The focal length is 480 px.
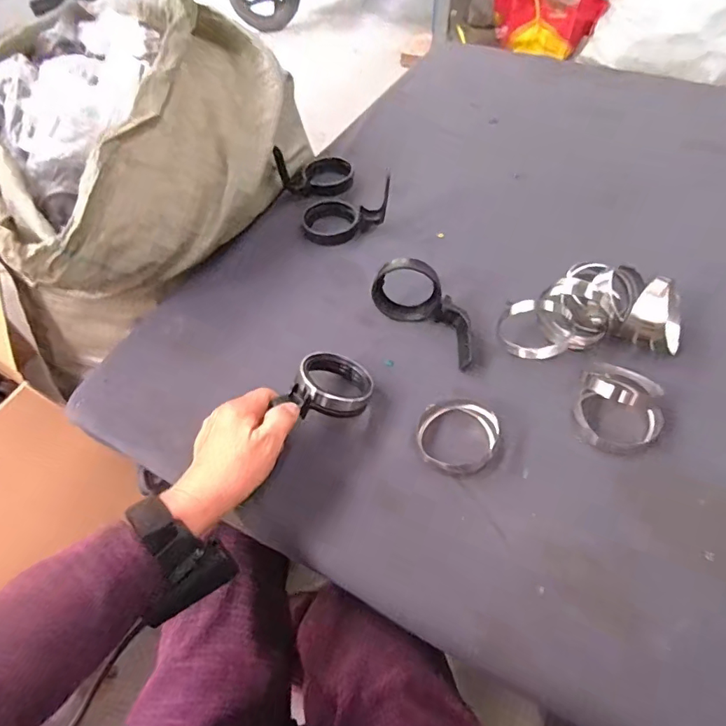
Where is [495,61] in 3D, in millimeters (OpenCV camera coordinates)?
(254, -576, 937)

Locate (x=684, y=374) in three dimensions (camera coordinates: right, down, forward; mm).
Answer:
(331, 12, 496)

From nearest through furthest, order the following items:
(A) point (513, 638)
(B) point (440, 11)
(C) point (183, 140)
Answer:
1. (A) point (513, 638)
2. (C) point (183, 140)
3. (B) point (440, 11)

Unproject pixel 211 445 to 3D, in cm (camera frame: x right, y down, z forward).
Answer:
(-11.5, 6.3, 36.3)

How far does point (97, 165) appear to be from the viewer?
1.462ft

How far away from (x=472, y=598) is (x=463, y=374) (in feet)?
0.67

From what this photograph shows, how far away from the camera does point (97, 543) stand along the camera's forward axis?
0.30 meters

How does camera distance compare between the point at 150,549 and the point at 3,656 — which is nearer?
the point at 3,656

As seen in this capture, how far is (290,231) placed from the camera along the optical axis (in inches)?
24.09

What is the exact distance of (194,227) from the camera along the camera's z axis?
0.53 m

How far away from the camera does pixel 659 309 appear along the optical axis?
442 mm

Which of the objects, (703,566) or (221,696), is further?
(221,696)

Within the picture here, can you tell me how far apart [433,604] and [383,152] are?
0.62 meters

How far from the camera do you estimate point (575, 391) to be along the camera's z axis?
0.45 metres

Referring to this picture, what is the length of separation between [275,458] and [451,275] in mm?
308

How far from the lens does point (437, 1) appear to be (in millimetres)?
1839

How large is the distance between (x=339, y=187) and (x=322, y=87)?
1483 millimetres

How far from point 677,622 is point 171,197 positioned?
0.57 meters

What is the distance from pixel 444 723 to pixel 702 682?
7.23 inches

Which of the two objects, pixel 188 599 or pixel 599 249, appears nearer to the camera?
pixel 188 599

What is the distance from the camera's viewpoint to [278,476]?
1.355ft

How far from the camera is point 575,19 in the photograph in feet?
6.16

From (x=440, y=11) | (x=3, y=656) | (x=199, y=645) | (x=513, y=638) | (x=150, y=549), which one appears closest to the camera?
(x=3, y=656)
